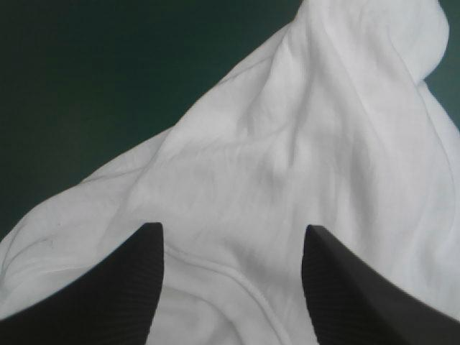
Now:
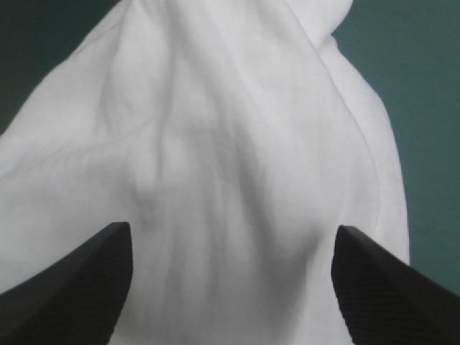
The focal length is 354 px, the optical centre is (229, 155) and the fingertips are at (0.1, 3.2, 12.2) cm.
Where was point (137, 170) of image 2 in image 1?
[275, 160]
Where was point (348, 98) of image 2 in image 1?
[435, 128]
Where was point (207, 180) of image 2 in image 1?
[325, 173]
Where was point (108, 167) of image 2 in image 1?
[253, 156]
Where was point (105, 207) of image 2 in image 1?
[244, 185]
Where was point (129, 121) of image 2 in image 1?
[268, 126]
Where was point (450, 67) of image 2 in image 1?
out of view
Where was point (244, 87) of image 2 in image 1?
[363, 107]
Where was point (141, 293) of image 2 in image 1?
[269, 248]
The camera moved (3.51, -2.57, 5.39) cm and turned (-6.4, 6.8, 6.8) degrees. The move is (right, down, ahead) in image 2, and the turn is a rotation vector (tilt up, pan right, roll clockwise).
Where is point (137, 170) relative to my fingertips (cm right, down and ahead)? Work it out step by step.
Same point in image 1: (275, 160)
Lens distortion: small
Corrected for the turn = (275, 160) rotated by (6.4, -6.8, -6.8) degrees = (231, 118)
Disparity in x = 231 − 137 = 94 px
Pixels from centre = 231 − 229 = 2 px
Depth = (focal length × move right − pixels from centre × move ahead) ÷ disparity = (354 × 3.51 − 2 × 5.39) ÷ 94 = (1242.54 − 10.78) ÷ 94 = 1231.76 ÷ 94 = 13.1 cm
Right of the camera = (x − centre x) × depth ÷ focal length = (137 − 229) × 13.1 ÷ 354 = -3.4 cm
Down from the camera = (y − centre y) × depth ÷ focal length = (170 − 155) × 13.1 ÷ 354 = 0.6 cm
From the fingertips = (right, down, depth) − fingertips = (-3.4, 0.6, 13.1) − (0.1, 3.2, 12.2) = (-3.5, -2.6, 0.9) cm
Is that point where the fingertips would close? no
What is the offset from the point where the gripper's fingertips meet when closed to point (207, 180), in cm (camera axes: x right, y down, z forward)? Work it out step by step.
Same point in image 1: (325, 173)
Lens distortion: small
Corrected for the turn = (325, 173) rotated by (6.4, -6.8, -6.8) degrees = (280, 125)
Disparity in x = 280 − 207 = 73 px
Pixels from centre = 280 − 229 = 51 px
Depth = (focal length × move right − pixels from centre × move ahead) ÷ disparity = (354 × 3.51 − 51 × 5.39) ÷ 73 = (1242.54 − 274.89) ÷ 73 = 967.65 ÷ 73 = 13.3 cm
Right of the camera = (x − centre x) × depth ÷ focal length = (207 − 229) × 13.3 ÷ 354 = -0.8 cm
Down from the camera = (y − centre y) × depth ÷ focal length = (180 − 155) × 13.3 ÷ 354 = 0.9 cm
From the fingertips = (right, down, depth) − fingertips = (-0.8, 0.9, 13.3) − (0.1, 3.2, 12.2) = (-0.9, -2.3, 1.1) cm
Is that point where the fingertips would close? no
